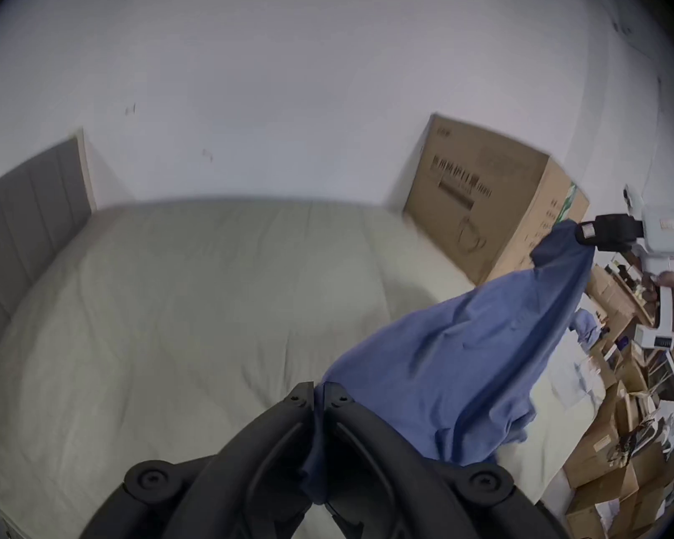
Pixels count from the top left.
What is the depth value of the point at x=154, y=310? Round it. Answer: About 39 cm
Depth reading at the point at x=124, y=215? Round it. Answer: About 65 cm
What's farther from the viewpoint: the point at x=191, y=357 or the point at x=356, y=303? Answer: The point at x=356, y=303
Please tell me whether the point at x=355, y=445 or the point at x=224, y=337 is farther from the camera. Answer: The point at x=224, y=337
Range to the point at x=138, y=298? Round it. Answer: About 40 cm
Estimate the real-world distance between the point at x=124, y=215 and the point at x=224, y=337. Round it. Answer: About 75 cm
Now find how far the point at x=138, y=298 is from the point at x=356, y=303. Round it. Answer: About 50 cm
